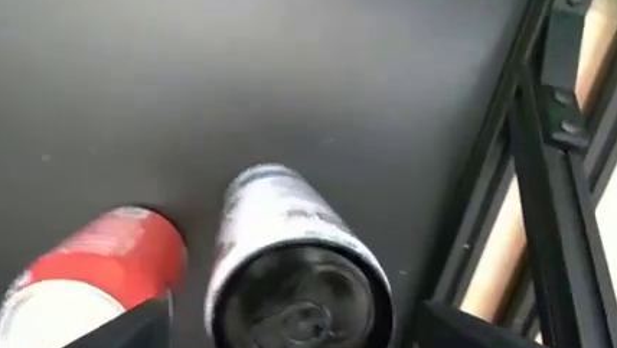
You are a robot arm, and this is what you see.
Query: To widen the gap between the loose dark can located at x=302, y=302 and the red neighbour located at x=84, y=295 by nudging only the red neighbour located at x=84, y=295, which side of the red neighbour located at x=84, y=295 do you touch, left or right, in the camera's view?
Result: right
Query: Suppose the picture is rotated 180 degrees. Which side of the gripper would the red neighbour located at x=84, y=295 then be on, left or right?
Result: right
